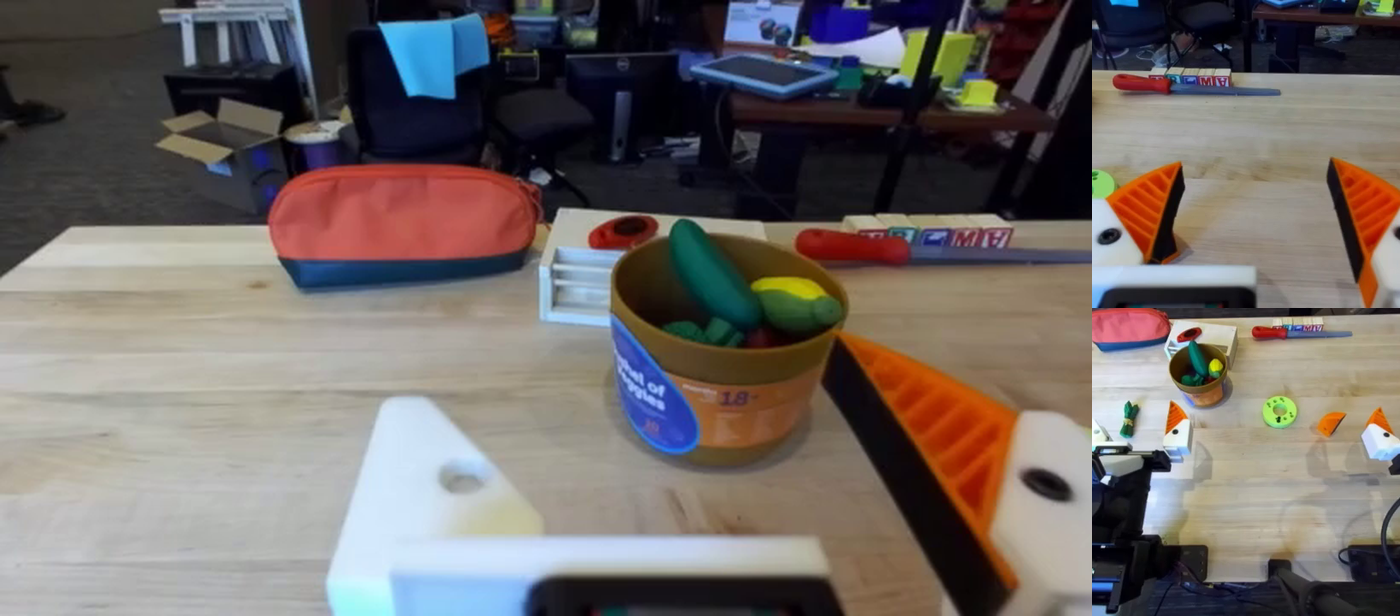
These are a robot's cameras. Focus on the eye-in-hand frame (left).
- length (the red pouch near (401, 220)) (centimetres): 24
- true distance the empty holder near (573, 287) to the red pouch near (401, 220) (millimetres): 166
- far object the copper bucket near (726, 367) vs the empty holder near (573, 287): empty holder
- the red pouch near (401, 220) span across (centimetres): 10
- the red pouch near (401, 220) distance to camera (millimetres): 547
